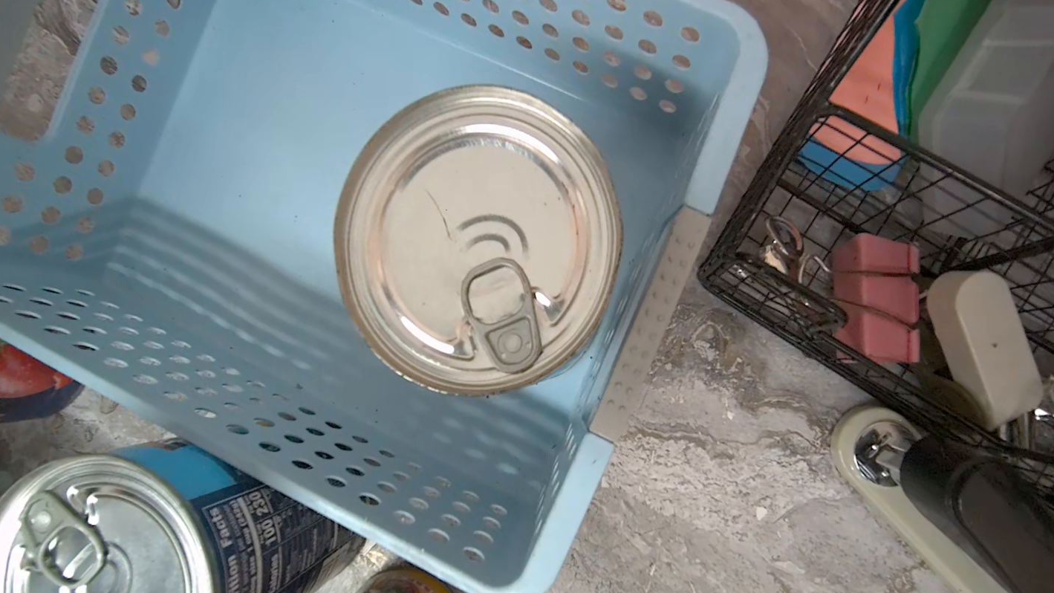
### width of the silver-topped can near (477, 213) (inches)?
3.4

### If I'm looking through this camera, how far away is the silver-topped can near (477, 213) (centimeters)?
15.2

